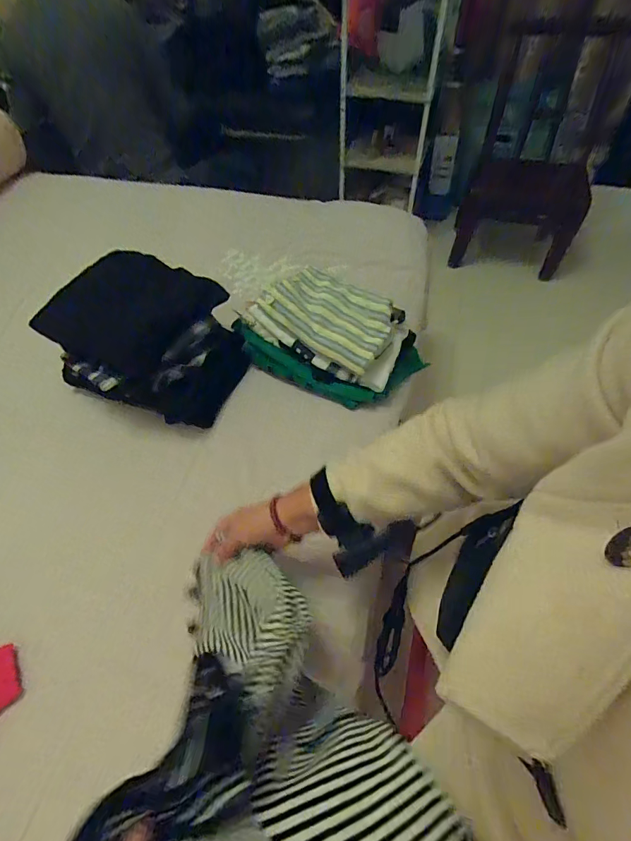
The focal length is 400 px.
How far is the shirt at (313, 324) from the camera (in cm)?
70.2
